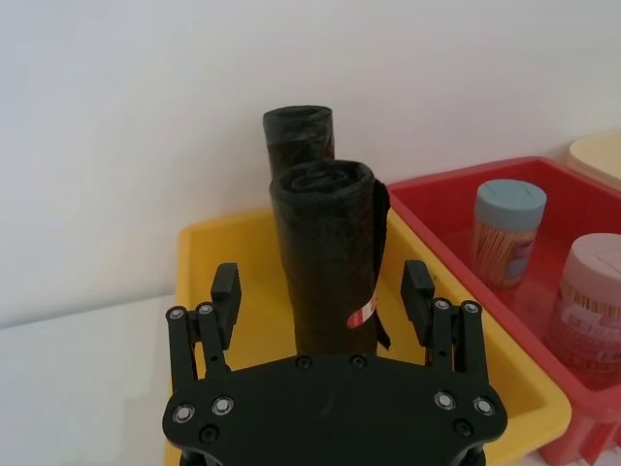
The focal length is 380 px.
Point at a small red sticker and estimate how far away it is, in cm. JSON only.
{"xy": [362, 313], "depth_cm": 18.9}
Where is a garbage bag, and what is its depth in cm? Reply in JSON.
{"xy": [324, 263], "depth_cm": 16.6}
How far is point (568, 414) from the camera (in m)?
0.164
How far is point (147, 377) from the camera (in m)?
0.279
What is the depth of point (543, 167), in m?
0.379
